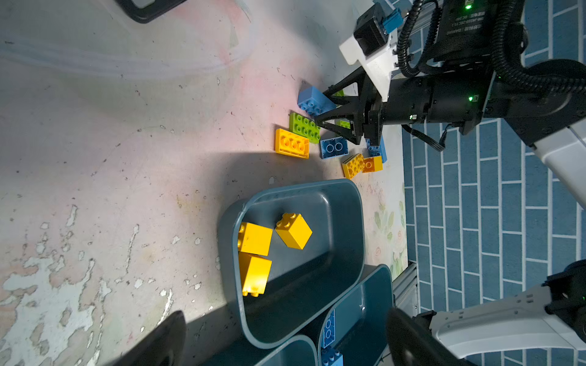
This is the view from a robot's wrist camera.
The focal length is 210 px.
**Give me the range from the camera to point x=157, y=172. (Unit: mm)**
209 mm

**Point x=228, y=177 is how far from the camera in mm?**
260 mm

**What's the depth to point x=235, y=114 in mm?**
267 mm

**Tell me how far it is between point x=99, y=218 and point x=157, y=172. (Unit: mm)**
60 mm

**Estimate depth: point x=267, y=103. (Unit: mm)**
300 mm

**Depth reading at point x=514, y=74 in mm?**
196 mm

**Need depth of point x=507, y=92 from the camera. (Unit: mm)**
205 mm

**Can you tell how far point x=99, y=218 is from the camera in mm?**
181 mm

